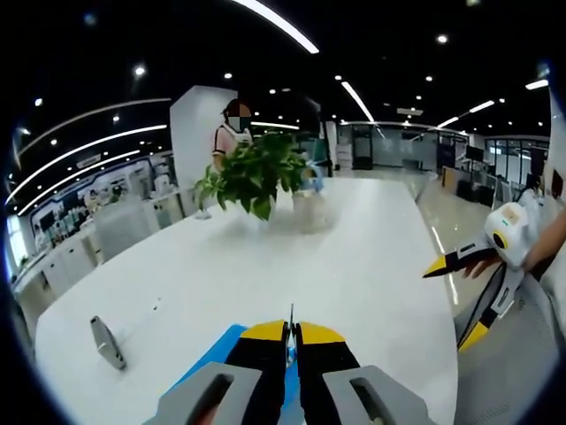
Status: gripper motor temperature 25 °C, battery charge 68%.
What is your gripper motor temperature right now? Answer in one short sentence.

My gripper motor temperature is 25 °C.

Roughly how far is the spot at pixel [217, 356] from the spot at [393, 156] in the actual scene? A rough figure will do.

6.2 meters

How far does the camera sit from the spot at pixel [217, 356]? A rough figure will do.

0.2 meters

depth of the spot at [324, 283]
A rough figure will do.

0.4 meters

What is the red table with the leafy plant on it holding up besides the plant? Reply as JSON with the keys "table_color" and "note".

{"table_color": "white", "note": "The table is not red; it is white, and a blue item and a small grey object are also on it."}

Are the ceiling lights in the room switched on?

Yes, they are lit.

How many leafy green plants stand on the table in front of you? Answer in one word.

One

